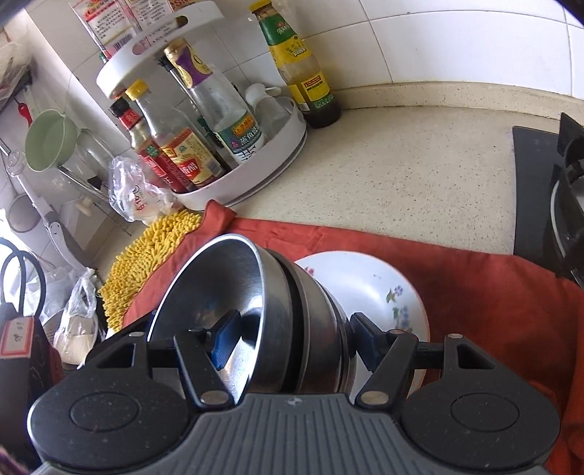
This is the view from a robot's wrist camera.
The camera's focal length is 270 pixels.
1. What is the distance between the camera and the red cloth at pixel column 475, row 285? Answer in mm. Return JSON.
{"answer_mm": 192}
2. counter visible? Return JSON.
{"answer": true}
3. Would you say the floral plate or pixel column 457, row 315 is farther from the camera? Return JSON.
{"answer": "floral plate"}
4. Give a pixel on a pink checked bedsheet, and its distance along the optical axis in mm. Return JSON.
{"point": null, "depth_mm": null}
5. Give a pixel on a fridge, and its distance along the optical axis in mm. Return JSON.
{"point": null, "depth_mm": null}
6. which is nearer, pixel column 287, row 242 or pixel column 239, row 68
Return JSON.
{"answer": "pixel column 287, row 242"}
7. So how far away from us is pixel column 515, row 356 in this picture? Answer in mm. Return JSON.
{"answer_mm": 128}
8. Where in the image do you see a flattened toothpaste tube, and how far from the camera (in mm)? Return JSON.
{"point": null, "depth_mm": null}
